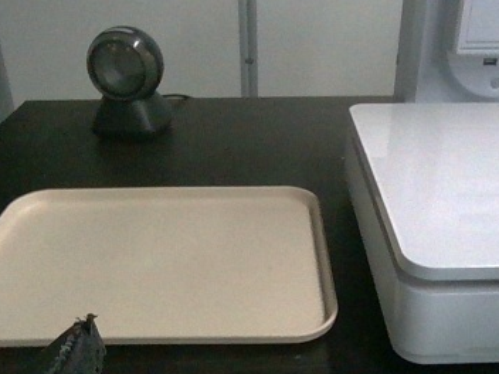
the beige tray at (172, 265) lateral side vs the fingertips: Left.
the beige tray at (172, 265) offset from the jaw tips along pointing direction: 31.8 centimetres.
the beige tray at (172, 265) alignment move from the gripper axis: 9.9 centimetres left, 21.2 centimetres down.
